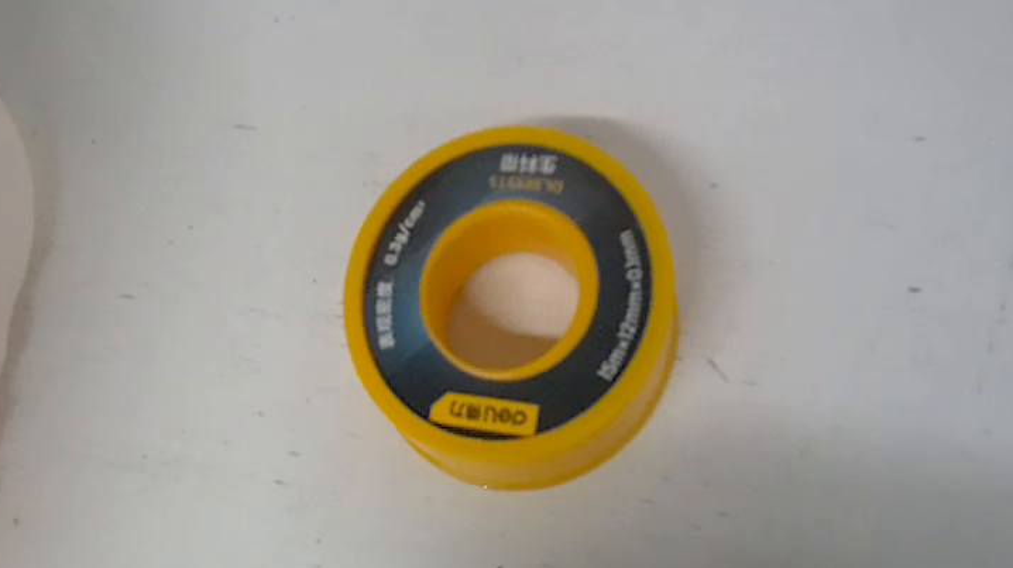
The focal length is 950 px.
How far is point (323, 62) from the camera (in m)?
0.195
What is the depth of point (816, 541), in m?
0.153
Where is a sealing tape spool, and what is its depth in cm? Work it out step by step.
Pixel: (510, 420)
Opposite edges: (346, 307), (675, 307)
Size in the image = 675 - 346 = 329 px
Actual size ≈ 5.4 cm
Distance = focal length × actual size / size in the image = 950 × 5.4 / 329 = 15.6 cm
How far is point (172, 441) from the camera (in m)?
0.181
